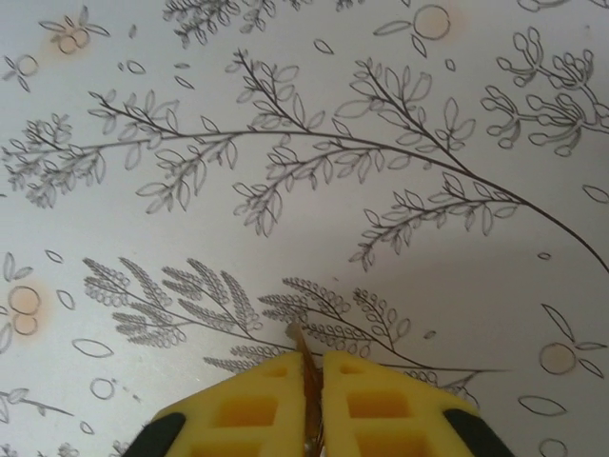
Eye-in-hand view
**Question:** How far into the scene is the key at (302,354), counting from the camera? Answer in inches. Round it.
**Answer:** 3 in.

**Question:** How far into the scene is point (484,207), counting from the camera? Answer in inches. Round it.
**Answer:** 4 in.

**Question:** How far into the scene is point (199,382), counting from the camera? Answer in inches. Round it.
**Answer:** 4 in.

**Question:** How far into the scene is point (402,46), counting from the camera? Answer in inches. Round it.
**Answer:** 4 in.

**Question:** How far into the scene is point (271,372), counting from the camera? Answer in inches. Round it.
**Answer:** 3 in.

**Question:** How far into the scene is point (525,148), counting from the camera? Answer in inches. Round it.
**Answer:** 4 in.

